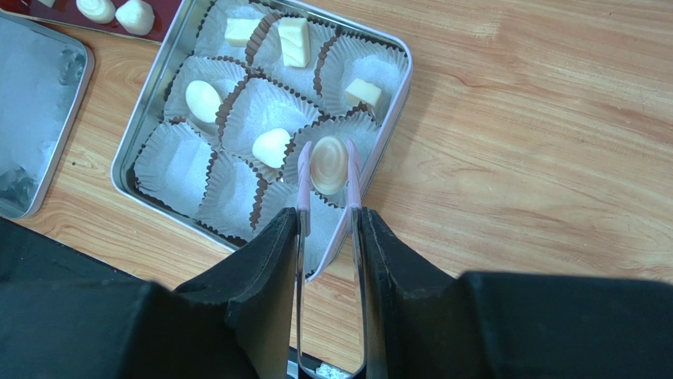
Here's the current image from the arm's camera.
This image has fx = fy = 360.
range to the tray @ (19, 129) ... 14.3in.
the tray @ (19, 129) left-right offset ... 12.2in left.
